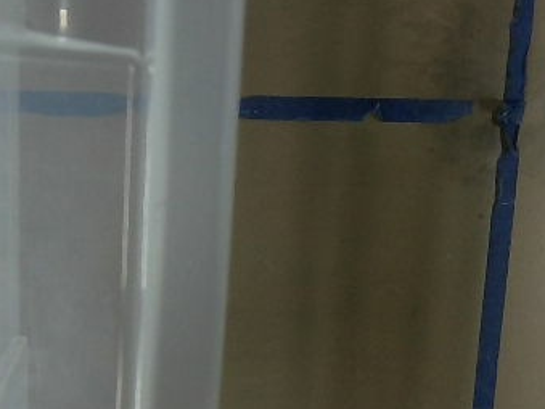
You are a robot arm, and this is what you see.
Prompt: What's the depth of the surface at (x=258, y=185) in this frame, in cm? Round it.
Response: The depth is 32 cm.

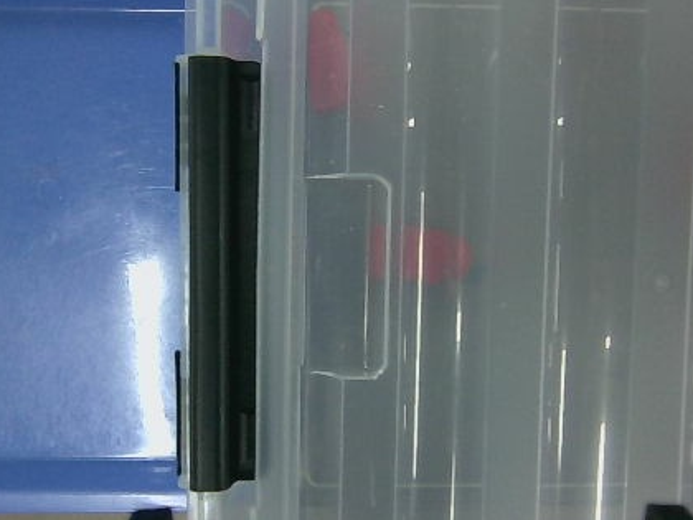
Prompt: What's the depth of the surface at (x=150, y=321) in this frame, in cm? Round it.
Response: The depth is 48 cm.

